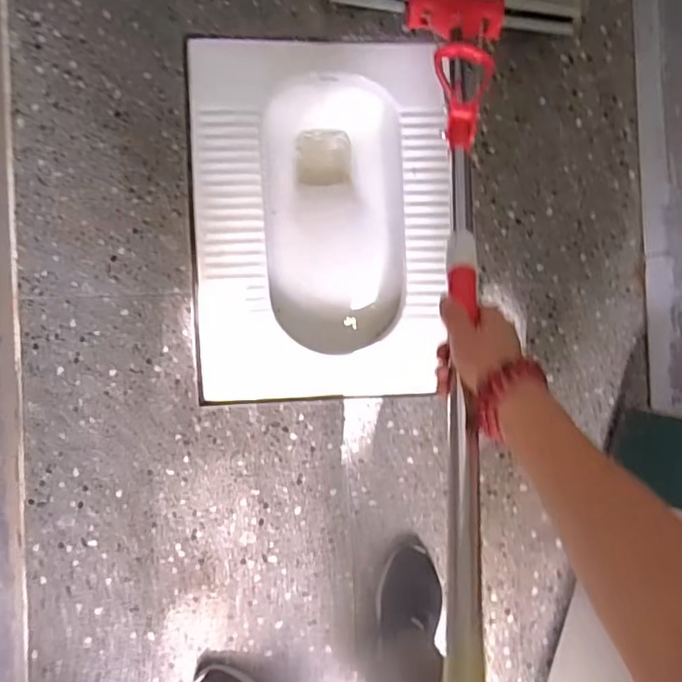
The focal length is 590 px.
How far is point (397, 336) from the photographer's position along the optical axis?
0.943m

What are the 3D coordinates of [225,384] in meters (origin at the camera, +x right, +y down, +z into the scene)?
(-0.179, 0.067, 0.914)

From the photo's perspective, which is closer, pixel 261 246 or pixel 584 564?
pixel 584 564

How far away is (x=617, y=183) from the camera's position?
1.004m

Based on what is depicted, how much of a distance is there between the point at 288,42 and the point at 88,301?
0.507 meters

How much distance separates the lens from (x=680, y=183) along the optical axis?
2.975ft

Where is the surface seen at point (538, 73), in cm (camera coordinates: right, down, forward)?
(33.3, -45.0, 99.4)

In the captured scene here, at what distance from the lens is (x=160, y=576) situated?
893mm

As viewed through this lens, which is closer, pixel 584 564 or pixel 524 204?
pixel 584 564

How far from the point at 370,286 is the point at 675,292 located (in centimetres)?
48.5

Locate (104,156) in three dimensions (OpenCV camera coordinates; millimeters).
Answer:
(-357, -279, 891)

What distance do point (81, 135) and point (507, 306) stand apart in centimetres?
71.1

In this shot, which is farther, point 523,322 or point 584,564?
point 523,322

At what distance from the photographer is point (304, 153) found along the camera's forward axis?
3.637 ft

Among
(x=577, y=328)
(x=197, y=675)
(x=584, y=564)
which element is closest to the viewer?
(x=584, y=564)

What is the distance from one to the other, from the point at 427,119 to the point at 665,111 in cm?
37.6

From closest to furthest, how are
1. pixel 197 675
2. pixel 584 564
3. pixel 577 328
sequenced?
pixel 584 564, pixel 197 675, pixel 577 328

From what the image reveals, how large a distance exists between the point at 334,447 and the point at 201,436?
205 mm

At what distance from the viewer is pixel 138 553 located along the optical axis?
0.890 metres

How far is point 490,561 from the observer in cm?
95.4

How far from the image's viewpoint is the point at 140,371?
35.10 inches

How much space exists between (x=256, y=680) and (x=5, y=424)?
1.752ft

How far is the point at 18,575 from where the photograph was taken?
86.2 centimetres
